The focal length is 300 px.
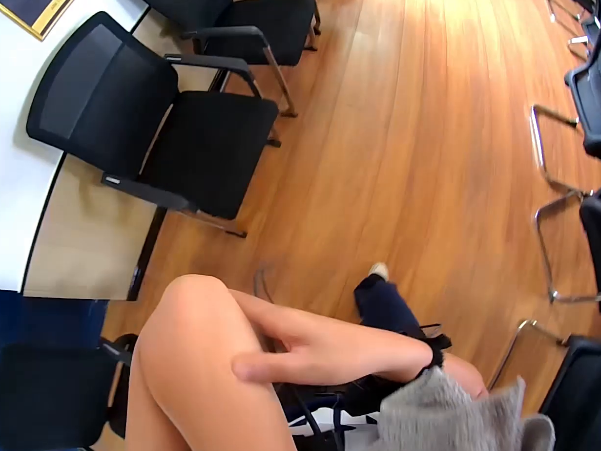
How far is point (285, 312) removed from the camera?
8.17 inches

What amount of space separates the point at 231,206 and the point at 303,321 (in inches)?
34.34

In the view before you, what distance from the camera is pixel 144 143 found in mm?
1064

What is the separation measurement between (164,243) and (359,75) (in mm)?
1391

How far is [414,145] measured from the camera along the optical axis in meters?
1.393

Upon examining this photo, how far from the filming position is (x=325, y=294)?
1.320 m

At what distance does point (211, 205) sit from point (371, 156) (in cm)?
81.7

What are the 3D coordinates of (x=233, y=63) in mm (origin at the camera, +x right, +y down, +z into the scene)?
(-212, -572, 930)

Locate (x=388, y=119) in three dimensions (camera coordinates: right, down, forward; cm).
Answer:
(47.0, -54.1, 145.1)

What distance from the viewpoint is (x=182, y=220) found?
4.667 feet

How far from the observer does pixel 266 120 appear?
1.064 m

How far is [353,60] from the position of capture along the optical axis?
1510mm

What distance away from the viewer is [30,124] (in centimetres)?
56.3

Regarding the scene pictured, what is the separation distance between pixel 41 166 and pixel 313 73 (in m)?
1.415

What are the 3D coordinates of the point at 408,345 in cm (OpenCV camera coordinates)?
(9.0, 9.3, 21.7)

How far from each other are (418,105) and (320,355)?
157.8 centimetres

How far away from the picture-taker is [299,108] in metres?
1.532

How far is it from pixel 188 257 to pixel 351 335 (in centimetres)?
134.4
